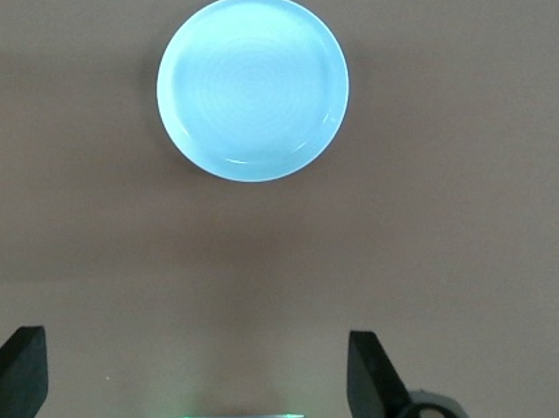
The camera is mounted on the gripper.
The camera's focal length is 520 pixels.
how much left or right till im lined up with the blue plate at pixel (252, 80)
Maybe 0.030 m right.

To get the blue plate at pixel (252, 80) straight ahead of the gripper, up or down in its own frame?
Move up.

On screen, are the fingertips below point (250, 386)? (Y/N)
N.

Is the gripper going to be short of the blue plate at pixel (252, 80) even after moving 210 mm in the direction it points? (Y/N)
Y.

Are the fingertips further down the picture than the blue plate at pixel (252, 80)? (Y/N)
Y.

